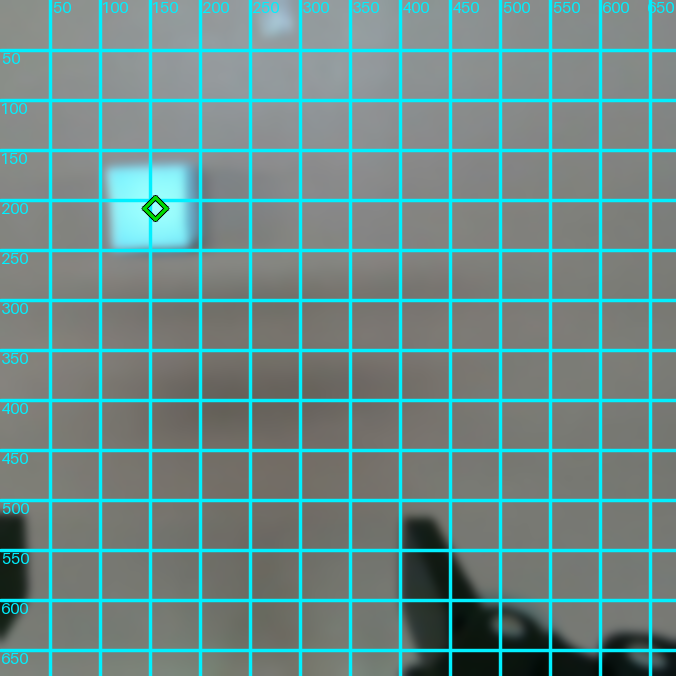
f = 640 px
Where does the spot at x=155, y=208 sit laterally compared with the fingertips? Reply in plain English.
2.6 inches left to line up with the spot at x=155, y=208.
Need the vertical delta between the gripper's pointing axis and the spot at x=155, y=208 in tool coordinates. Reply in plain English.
You need 3.7 inches up.
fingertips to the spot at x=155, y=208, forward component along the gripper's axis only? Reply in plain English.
12.9 inches ahead.
